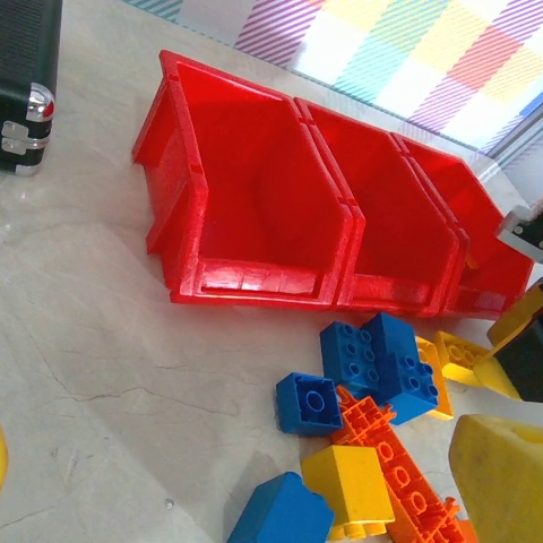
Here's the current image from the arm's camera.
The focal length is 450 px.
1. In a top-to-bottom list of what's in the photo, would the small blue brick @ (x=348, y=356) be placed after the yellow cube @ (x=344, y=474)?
no
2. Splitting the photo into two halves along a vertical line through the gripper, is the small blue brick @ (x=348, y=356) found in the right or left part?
right
